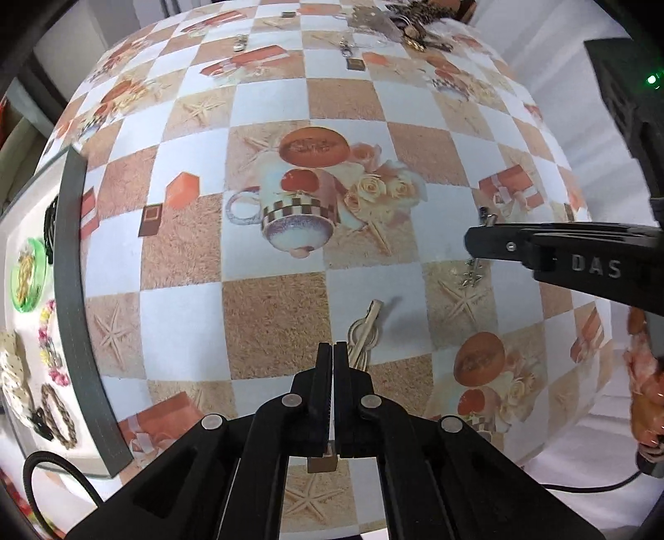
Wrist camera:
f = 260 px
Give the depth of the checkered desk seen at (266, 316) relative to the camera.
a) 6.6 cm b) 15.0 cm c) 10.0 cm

b) 15.0 cm

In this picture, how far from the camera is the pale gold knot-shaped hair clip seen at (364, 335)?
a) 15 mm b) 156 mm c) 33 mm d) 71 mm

b) 156 mm

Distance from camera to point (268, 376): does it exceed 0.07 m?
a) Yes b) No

a) Yes

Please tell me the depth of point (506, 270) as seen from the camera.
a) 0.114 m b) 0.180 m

b) 0.180 m

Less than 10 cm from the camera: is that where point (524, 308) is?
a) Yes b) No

b) No

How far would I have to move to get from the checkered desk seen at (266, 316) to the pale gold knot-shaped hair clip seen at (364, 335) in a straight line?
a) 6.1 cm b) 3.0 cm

a) 6.1 cm

